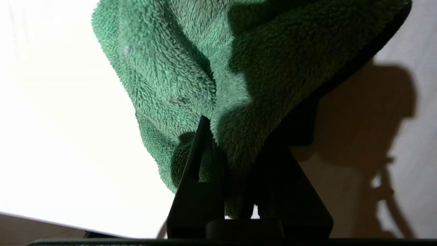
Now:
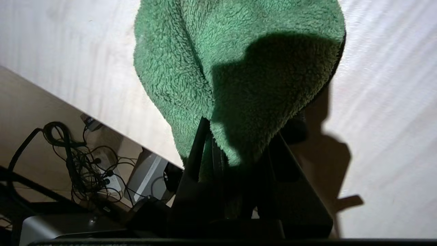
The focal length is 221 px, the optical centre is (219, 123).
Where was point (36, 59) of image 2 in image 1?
out of view
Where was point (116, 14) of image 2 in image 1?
out of view
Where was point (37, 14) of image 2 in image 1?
out of view
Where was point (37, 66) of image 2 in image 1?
out of view
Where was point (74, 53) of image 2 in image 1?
out of view
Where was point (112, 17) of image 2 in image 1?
out of view
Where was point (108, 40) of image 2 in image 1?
out of view
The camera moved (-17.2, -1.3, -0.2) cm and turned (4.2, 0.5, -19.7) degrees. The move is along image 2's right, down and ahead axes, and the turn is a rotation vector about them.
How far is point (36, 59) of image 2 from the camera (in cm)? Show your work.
In image 1: out of view, so can't triangulate
Depth by eye ≈ 23.3 cm
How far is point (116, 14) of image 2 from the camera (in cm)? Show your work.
In image 1: out of view, so can't triangulate
Depth by eye ≈ 19.6 cm
